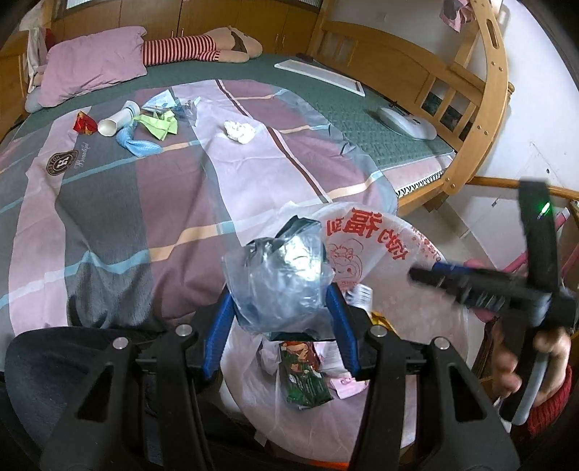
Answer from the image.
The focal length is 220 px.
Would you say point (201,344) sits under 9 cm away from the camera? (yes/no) yes
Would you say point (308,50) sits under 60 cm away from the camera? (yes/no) no
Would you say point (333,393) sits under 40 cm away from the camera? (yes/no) yes
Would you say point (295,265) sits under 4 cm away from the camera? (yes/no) no
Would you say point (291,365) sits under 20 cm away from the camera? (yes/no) no
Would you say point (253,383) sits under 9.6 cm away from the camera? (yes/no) no
